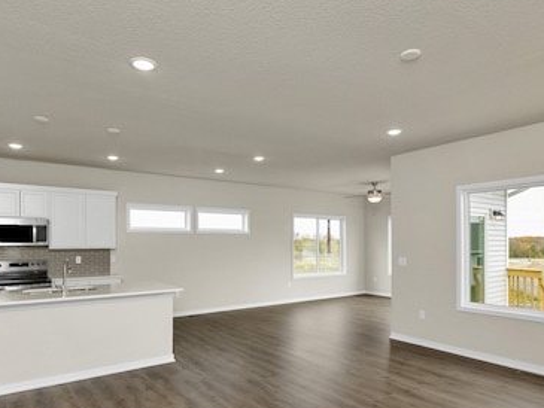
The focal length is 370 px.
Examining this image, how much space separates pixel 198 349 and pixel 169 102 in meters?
3.13

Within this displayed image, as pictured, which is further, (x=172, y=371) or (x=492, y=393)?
(x=172, y=371)

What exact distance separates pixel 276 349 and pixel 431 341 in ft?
6.86

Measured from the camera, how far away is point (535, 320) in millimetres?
3972

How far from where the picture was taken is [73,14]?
7.28ft

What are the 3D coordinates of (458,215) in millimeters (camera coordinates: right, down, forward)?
(2329, 175, 4719)

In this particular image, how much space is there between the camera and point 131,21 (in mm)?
2288

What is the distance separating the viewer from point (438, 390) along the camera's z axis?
3410 millimetres

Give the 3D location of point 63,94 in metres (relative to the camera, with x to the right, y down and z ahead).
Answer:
(-1.80, -0.91, 3.35)

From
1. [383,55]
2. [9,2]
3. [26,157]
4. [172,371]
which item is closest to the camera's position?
[9,2]

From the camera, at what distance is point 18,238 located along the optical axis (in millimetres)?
5154

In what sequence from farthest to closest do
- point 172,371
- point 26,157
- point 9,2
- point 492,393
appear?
point 26,157, point 172,371, point 492,393, point 9,2

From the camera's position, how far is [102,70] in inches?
115

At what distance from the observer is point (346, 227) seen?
981cm

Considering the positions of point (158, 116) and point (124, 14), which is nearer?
point (124, 14)

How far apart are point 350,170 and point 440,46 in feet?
13.5

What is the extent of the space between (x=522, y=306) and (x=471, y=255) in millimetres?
800

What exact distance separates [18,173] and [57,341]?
325cm

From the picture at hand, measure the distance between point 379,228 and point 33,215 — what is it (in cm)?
766

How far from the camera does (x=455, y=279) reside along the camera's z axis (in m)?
4.68

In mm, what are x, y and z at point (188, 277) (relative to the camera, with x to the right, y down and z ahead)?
(-1641, 1487, 7180)

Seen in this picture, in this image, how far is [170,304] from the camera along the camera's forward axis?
4440 millimetres

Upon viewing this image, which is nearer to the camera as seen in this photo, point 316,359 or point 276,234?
point 316,359
